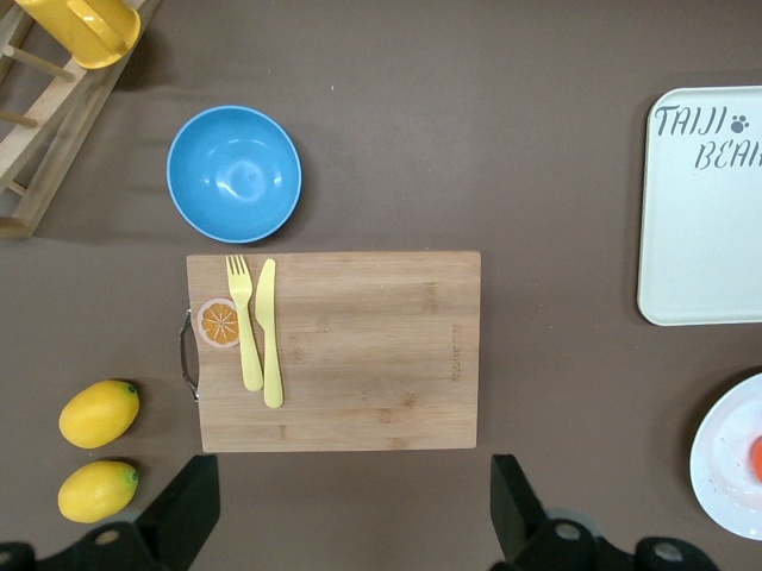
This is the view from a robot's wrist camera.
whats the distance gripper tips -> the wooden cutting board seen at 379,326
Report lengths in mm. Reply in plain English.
Around 370 mm, I'd say.
